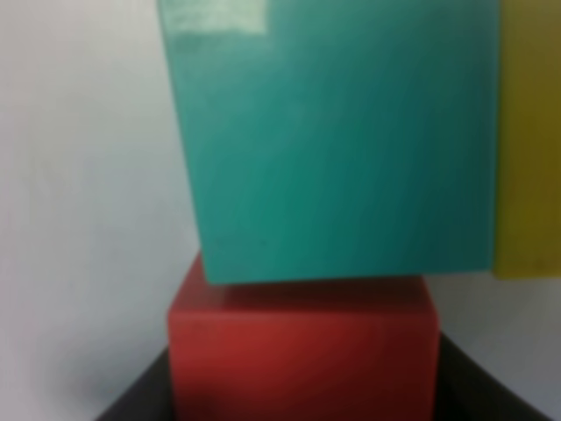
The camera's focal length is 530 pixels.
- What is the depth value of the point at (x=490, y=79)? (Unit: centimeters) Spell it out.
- seven centimetres
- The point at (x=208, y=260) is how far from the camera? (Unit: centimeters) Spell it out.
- seven centimetres
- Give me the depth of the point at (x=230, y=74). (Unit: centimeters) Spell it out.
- seven centimetres
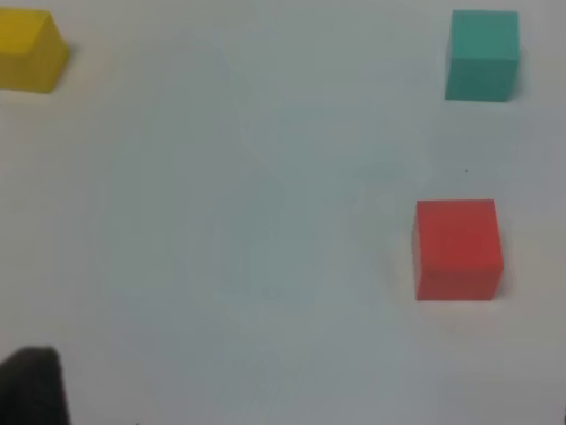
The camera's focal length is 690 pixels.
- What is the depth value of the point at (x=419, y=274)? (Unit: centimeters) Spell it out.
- thirty-six centimetres
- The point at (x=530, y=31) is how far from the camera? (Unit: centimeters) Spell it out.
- forty-nine centimetres
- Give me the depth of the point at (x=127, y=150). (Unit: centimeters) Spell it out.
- forty-five centimetres
